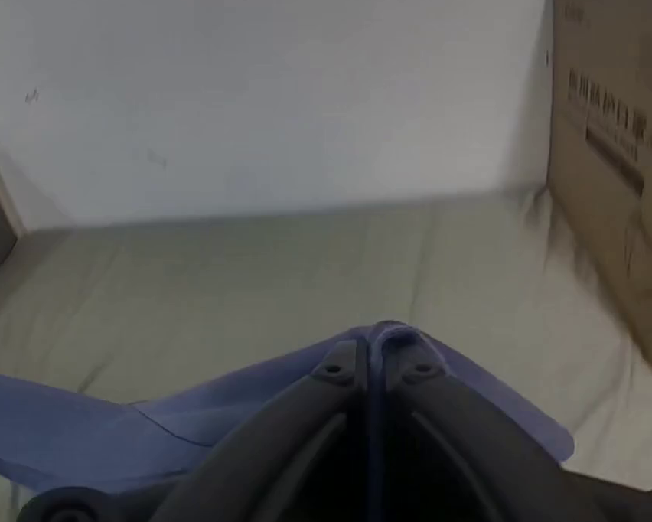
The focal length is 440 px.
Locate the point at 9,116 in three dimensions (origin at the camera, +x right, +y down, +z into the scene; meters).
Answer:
(-0.891, -0.341, 0.962)

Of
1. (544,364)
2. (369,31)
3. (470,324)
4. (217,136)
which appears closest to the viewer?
(544,364)

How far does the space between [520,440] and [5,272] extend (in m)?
1.303

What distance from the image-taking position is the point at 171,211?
1.082 metres

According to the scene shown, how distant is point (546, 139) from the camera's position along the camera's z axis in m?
0.868

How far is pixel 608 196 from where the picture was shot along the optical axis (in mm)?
611

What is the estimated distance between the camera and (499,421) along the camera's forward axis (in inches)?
3.05

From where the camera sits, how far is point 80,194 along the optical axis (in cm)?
108.5

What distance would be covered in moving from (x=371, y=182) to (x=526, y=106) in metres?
0.390

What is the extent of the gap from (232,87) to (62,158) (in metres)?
0.547

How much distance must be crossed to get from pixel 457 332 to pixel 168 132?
0.760 metres

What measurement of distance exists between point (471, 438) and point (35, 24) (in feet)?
3.896

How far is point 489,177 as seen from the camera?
939mm

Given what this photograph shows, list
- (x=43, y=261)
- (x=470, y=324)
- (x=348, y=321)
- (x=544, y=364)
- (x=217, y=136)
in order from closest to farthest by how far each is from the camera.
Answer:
1. (x=544, y=364)
2. (x=470, y=324)
3. (x=348, y=321)
4. (x=217, y=136)
5. (x=43, y=261)

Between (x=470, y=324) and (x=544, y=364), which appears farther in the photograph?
(x=470, y=324)

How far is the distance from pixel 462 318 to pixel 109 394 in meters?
0.577

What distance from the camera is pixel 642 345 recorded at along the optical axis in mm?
532

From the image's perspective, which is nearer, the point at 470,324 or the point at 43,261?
the point at 470,324

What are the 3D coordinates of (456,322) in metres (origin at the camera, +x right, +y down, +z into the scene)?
(0.200, 0.101, 0.660)

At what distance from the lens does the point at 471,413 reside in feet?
0.265

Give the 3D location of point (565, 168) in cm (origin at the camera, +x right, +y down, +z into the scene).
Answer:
(49.3, -17.6, 79.0)

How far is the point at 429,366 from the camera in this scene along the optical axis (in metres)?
0.100

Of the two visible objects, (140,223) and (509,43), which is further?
(140,223)
